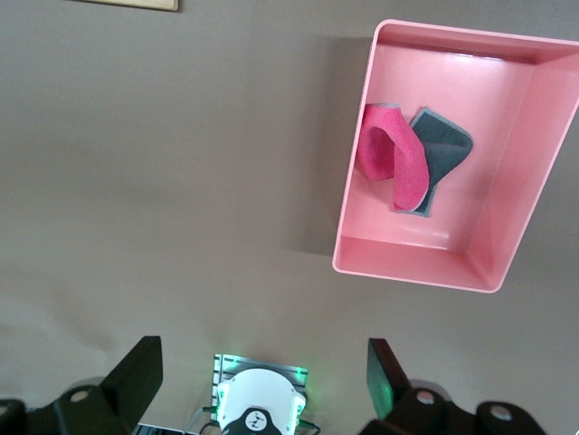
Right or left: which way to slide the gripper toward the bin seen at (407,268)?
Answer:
Right.
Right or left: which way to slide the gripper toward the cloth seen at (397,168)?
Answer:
Right.
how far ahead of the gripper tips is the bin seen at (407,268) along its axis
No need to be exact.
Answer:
35 centimetres.
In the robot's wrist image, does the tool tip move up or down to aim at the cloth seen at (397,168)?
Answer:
Up.
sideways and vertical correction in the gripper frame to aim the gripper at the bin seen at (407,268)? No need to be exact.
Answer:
Right: 19 centimetres / down: 5 centimetres.
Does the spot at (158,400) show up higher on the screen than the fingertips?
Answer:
No.
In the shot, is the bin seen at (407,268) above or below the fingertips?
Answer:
Above.
